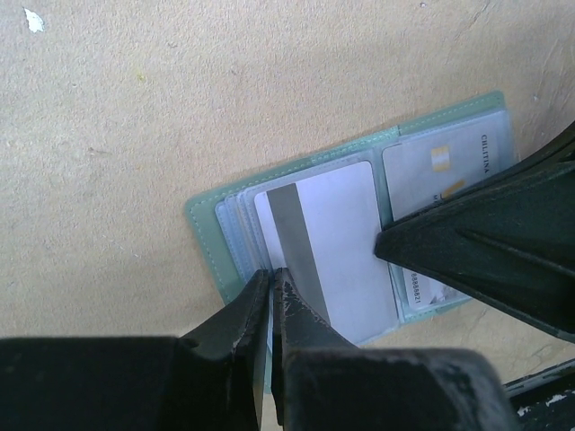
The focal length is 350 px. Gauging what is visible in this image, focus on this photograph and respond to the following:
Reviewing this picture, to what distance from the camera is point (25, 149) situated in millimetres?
127

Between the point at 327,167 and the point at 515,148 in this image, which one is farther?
the point at 515,148

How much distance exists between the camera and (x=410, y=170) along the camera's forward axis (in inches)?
6.44

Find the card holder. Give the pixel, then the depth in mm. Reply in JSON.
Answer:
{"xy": [202, 232], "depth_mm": 151}

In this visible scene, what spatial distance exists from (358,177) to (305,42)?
0.06m

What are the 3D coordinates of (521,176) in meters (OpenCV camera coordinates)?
(0.086, -0.016, 0.130)

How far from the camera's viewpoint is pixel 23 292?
13.8 cm

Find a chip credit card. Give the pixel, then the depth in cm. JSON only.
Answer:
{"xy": [441, 179], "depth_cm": 16.9}

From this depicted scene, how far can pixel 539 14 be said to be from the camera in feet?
0.55

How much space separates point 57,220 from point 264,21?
0.11 meters

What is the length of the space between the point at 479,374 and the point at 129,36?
0.15 m

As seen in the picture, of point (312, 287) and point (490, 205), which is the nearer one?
point (490, 205)

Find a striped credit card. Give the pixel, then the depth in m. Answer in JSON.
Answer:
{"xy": [340, 233], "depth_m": 0.158}

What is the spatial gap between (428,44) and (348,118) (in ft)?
0.17

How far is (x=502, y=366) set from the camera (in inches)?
8.74

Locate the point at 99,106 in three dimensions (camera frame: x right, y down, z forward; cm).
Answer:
(-7.2, -4.2, 13.0)

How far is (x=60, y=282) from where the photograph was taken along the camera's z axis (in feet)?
0.46

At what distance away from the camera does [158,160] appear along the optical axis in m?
0.14

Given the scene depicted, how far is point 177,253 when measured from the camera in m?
0.15
